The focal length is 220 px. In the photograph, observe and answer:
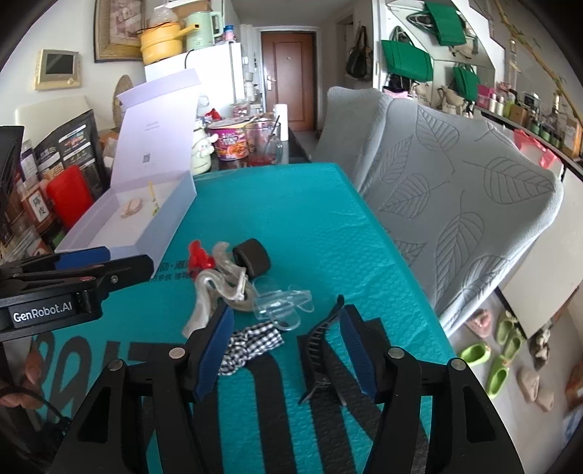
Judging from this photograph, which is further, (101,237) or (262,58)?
(262,58)

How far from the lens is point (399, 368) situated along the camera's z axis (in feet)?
0.209

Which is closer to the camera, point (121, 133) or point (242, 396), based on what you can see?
point (242, 396)

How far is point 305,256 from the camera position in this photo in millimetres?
278

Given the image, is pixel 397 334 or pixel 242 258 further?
pixel 242 258

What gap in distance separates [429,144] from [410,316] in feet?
1.201

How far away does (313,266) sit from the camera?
266mm

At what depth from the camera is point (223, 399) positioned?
0.156m

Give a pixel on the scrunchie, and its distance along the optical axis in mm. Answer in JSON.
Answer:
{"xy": [251, 345], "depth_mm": 176}

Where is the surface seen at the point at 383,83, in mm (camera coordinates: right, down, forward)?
(796, -1355, 1348)

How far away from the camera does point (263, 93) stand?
117.09 inches

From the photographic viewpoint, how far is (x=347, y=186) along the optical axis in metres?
0.384

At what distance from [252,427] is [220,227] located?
27.3cm

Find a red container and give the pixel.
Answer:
(69, 193)

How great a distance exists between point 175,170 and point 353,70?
2.099 meters

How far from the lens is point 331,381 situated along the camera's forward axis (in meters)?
0.150

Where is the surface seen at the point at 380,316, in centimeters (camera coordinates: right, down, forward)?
(9.5, 6.8, 20.6)

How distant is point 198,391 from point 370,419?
15.0cm

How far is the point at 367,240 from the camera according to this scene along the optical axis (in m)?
0.283
